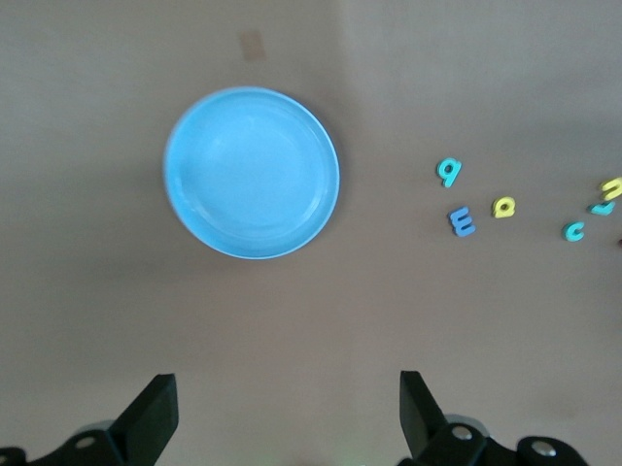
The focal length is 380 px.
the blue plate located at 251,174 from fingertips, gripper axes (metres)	left 0.065 / up 0.112 / forward 0.296
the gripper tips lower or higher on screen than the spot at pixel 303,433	higher
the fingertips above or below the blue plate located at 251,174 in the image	below
